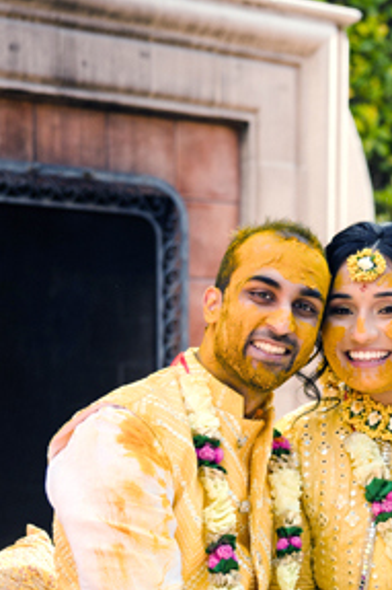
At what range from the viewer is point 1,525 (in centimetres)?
581

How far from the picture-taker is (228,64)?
5898mm

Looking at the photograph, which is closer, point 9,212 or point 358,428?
point 358,428

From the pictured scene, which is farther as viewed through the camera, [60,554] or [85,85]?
[85,85]

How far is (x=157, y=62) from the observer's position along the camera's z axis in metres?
5.66

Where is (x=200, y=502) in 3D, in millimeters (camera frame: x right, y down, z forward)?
(9, 498, 2887)

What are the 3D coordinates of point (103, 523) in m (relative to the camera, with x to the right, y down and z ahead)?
(-0.20, 0.50, 2.63)

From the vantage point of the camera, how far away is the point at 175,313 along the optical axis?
19.1ft

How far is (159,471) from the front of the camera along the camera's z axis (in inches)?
108

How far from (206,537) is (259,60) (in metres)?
3.60

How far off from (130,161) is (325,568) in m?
2.90

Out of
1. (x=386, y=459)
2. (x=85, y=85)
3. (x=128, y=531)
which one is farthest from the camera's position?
(x=85, y=85)

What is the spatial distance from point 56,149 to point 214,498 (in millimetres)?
2894

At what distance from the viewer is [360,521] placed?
10.5 feet

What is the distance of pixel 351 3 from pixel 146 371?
376cm

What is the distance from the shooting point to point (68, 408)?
5.86 meters

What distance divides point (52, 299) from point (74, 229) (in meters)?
0.35

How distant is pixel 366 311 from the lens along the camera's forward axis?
127 inches

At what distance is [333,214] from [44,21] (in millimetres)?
1768

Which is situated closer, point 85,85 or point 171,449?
point 171,449

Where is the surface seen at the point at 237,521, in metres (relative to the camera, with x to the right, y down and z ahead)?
(0.10, 0.56, 2.97)

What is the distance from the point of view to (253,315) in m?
3.00

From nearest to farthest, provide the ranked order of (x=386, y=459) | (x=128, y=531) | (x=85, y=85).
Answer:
(x=128, y=531) → (x=386, y=459) → (x=85, y=85)
